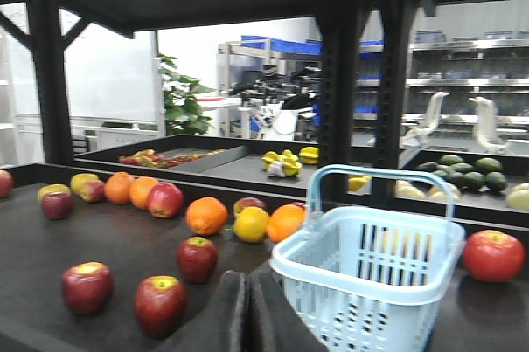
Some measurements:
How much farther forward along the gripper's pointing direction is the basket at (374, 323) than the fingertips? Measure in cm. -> 29.6 centimetres.
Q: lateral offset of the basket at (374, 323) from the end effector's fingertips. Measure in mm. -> Right by 146 millimetres.
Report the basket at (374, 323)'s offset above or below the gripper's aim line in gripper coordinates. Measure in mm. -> Down by 233 millimetres.
